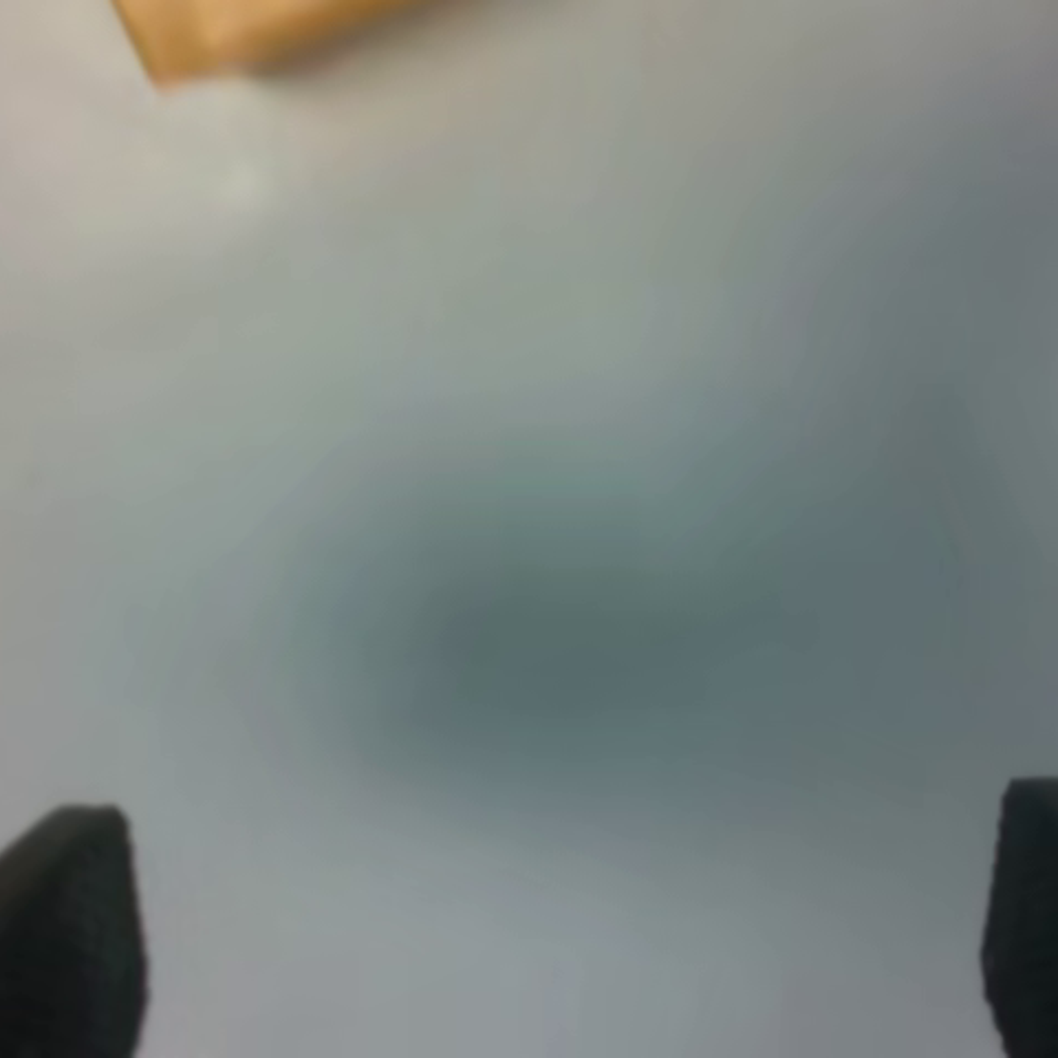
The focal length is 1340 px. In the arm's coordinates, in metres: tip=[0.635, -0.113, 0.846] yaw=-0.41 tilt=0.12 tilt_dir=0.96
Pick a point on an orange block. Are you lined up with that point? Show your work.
Orange block: at (184, 38)
Where the gripper would land: (490, 581)
Offset right in the image ≈ -0.039 m
Offset up in the image ≈ 0.074 m
Image right, in the arm's axes = (cos(yaw), sin(yaw)) = (cos(-0.41), sin(-0.41)) = (0.917, -0.399)
Image up, in the arm's axes = (-sin(yaw), cos(yaw)) = (0.399, 0.917)
Move = offset right * image right + offset up * image up = -0.039 * (0.917, -0.399) + 0.074 * (0.399, 0.917) = (-0.006, 0.083) m
Target = tip + move = (0.635, -0.113) + (-0.006, 0.083) = (0.629, -0.030) m
Length of the move = sqrt((-0.006)^2 + 0.083^2) = 0.083 m
Lined up (within 0.02 m)? 0.083 >= 0.02, so no
